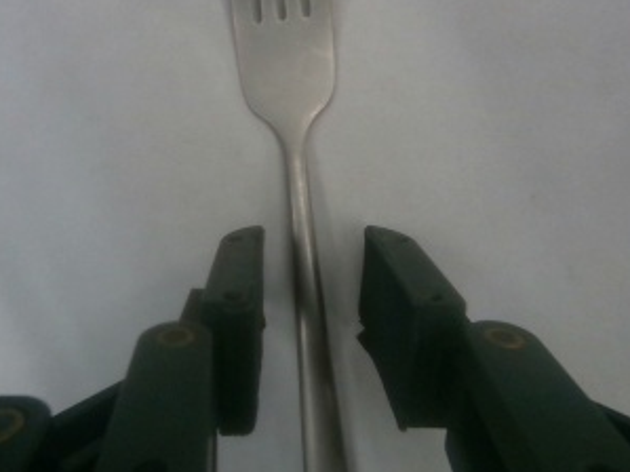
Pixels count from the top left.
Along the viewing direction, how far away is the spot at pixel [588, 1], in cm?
About 11 centimeters.
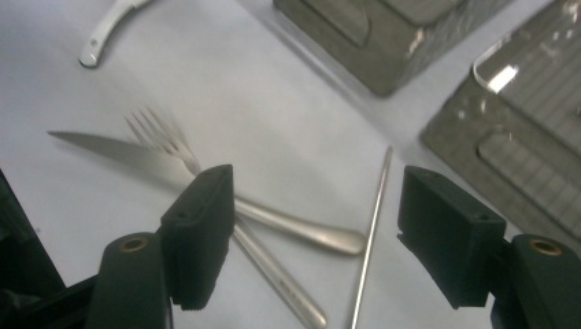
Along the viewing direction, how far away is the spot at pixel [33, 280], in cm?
About 22 centimeters.
